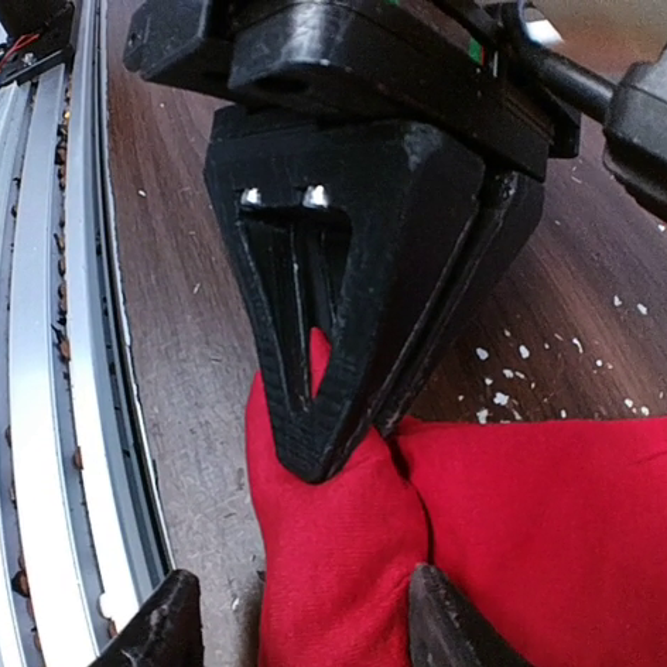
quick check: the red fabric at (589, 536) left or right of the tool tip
Right

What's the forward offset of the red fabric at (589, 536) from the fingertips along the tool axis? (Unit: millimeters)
~7 millimeters

